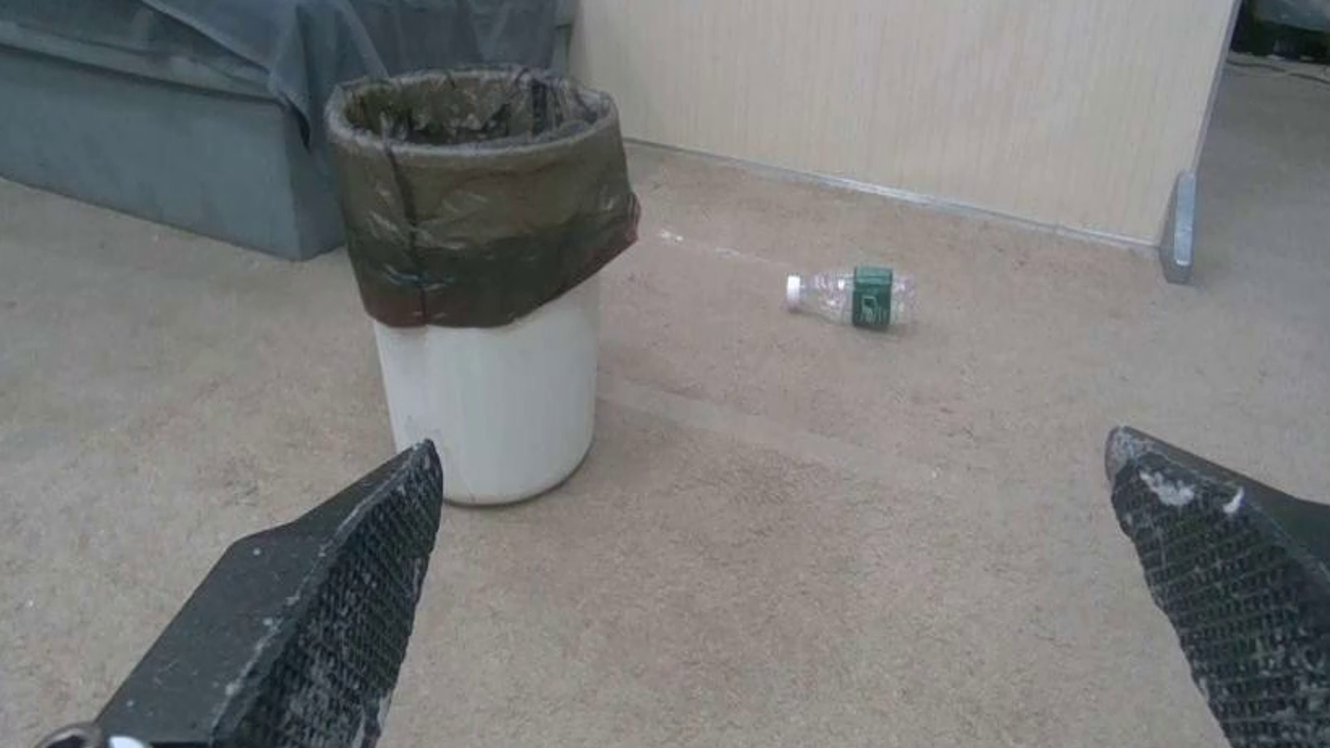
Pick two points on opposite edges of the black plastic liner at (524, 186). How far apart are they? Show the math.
Real size ≈ 24.4 cm
Edges: (344, 217), (627, 170)
Apparent size = √((627 - 344)² + (217 - 170)²) = 287 px
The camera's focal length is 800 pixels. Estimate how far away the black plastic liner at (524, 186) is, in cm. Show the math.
Distance = focal length · real size / apparent size = 800 · 24.4 / 287 = 68.0 cm
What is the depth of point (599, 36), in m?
1.711
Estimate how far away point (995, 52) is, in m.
1.445
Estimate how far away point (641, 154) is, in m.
1.626
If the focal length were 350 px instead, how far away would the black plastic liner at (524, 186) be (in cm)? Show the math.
Distance = focal length · real size / apparent size = 350 · 24.4 / 287 = 29.8 cm
